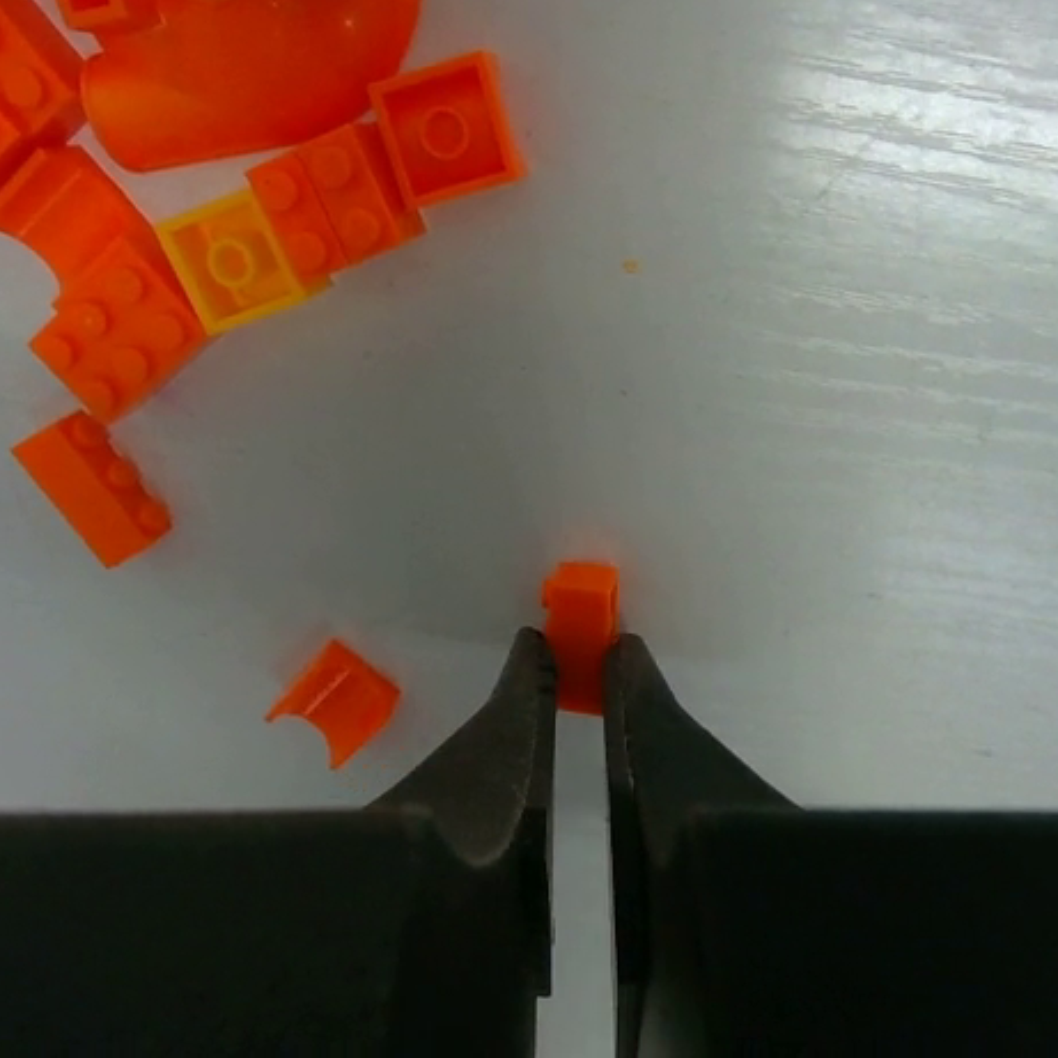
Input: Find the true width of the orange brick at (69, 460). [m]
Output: 0.013 m
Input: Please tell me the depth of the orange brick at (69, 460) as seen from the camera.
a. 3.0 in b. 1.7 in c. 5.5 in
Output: c. 5.5 in
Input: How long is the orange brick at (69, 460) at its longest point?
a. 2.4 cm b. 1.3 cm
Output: a. 2.4 cm
